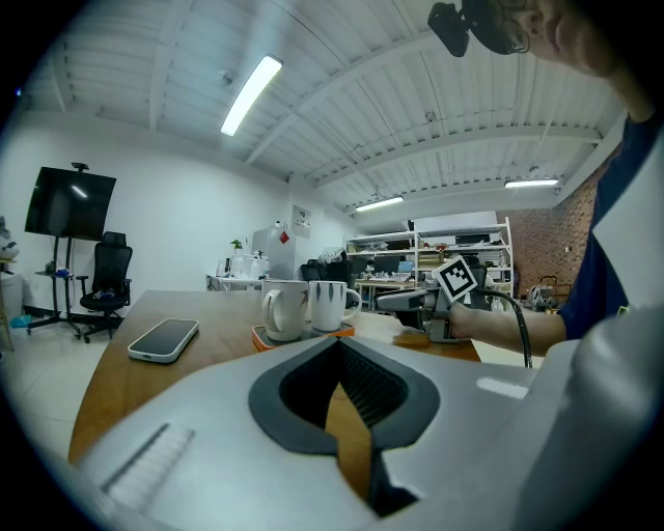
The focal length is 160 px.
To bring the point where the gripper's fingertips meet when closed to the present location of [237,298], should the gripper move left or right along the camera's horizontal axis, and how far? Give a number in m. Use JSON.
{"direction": "left", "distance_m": 0.437}

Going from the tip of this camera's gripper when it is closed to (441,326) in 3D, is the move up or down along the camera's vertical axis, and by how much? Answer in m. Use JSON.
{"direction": "down", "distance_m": 0.066}

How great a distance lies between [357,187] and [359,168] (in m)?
0.89

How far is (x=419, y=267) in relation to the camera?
10.111ft

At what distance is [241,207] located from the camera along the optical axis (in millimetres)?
2369

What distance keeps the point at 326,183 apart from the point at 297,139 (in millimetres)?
1212

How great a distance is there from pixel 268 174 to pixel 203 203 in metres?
1.38

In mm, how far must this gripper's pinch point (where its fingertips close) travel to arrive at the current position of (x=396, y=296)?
210

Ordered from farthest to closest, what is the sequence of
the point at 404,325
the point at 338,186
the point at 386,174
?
the point at 338,186, the point at 386,174, the point at 404,325

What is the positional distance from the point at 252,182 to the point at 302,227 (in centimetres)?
132.4

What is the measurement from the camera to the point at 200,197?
1863mm

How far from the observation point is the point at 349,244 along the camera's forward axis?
431.4 centimetres

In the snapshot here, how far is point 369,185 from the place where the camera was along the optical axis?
3.20 metres

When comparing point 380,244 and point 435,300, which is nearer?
point 435,300

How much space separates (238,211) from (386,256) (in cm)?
297.3

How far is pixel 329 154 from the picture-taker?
2.50 m

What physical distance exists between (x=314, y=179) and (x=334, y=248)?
7.248 ft

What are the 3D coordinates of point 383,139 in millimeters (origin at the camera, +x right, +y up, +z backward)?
(774, 1926, -2022)

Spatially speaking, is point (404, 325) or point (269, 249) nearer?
point (404, 325)

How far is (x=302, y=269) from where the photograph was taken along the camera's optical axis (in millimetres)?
2982

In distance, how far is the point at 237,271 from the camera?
4.658 ft

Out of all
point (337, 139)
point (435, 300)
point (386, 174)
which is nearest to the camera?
point (435, 300)

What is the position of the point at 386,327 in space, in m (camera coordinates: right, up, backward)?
(0.130, -0.160, -0.360)

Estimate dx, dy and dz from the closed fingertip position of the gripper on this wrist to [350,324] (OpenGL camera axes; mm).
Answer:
(35, -108, -283)

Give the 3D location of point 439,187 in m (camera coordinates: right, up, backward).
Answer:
(2.432, 1.739, -3.013)

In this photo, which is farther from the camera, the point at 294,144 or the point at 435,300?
the point at 294,144

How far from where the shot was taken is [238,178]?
2.31 meters
